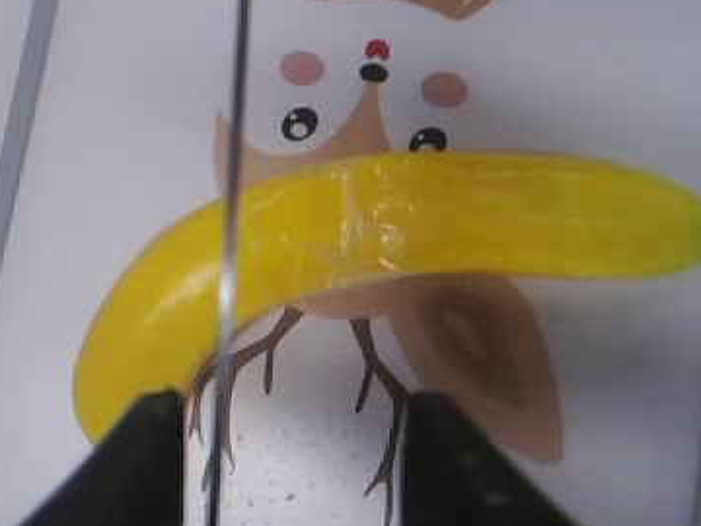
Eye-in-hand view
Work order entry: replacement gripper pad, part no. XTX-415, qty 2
Q: Give the 3D distance separating the point at 240,69 and the spot at pixel 244,59. Reply in plain English.
A: The actual distance between the point at 240,69 and the spot at pixel 244,59 is close to 0.3 cm.
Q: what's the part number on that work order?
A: The part number is XTX-415.
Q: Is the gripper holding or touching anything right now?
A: Nothing that I can see.
Q: Find the depth of the point at 240,69. Reply in plain English.
A: The depth of the point at 240,69 is 28.6 cm.
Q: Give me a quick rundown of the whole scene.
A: A glossy, curved yellow object that looks like a banana lies across a white surface printed with a brown cartoon animal, seen upside down. A thin grey line runs down the left side of the view, and two blurry dark gripper fingers show at the bottom edge.
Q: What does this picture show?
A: It shows a close-up of a shiny yellow banana-shaped object on a white surface with a cartoon animal print, with dark gripper fingers at the bottom.
Q: What's the as-the-crow-flies distance from the spot at pixel 248,376 to the spot at pixel 162,265? Reply in plain English.
A: As the crow flies, the spot at pixel 248,376 to the spot at pixel 162,265 is 4.8 cm.
